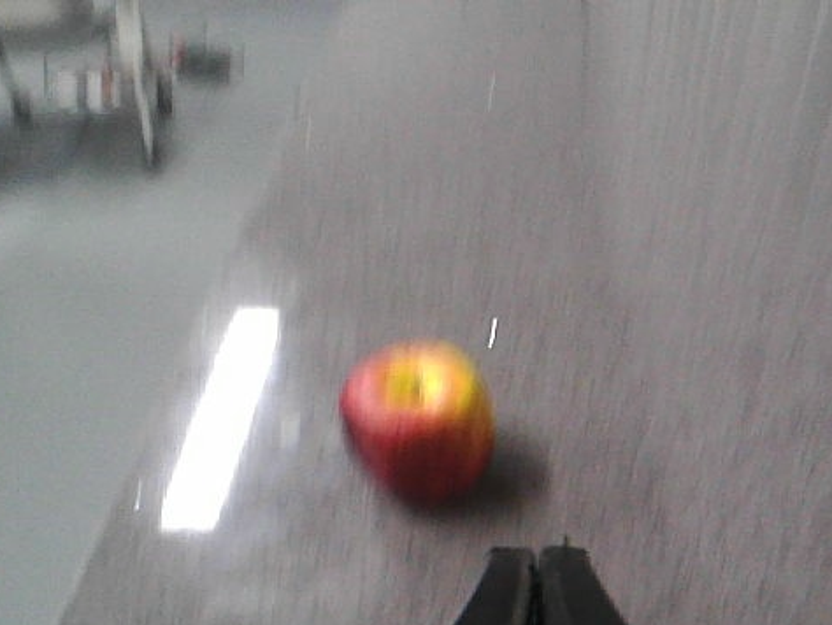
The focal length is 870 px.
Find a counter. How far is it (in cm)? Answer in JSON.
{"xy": [732, 264], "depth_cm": 59.9}
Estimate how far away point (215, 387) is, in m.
0.488
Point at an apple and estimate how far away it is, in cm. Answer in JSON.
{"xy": [418, 420], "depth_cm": 39.6}
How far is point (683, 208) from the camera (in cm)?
67.6
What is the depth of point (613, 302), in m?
0.559
